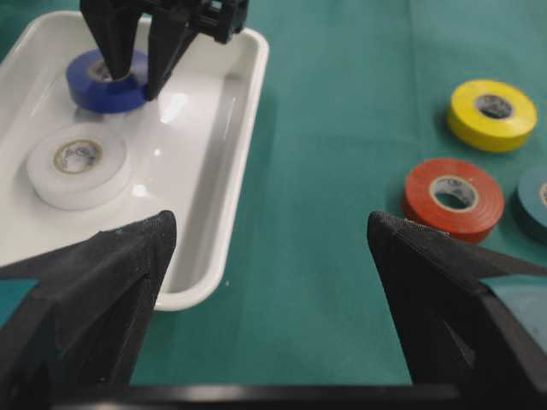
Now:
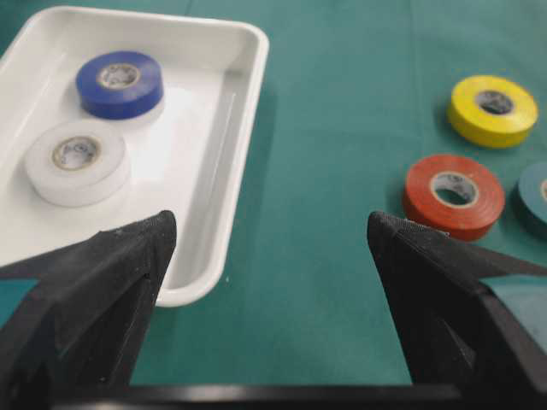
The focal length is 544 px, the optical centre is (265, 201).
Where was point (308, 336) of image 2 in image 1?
[309, 340]
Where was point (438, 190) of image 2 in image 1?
[437, 195]
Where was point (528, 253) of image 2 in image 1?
[528, 257]
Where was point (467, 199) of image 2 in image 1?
[466, 203]
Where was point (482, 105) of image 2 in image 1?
[481, 109]
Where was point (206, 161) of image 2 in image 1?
[206, 164]
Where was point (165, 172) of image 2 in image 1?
[165, 175]
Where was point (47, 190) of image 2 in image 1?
[48, 193]
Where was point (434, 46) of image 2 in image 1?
[434, 51]
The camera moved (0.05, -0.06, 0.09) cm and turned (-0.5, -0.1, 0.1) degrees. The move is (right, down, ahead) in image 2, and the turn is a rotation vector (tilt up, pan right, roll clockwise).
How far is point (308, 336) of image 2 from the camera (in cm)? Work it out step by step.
In image 1: (309, 340)
Lens distortion: small
Corrected for the turn = (309, 340) rotated by (0.5, 0.1, -0.1) degrees = (310, 335)
Disparity in x = 310 − 308 = 2 px, too small to triangulate
Estimated depth ≈ 35.9 cm
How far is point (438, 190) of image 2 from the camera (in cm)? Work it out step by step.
In image 1: (437, 195)
Lens distortion: small
Corrected for the turn = (437, 195) rotated by (0.5, 0.1, -0.1) degrees = (438, 190)
Disparity in x = 438 − 438 = 0 px, too small to triangulate
Estimated depth ≈ 43.8 cm
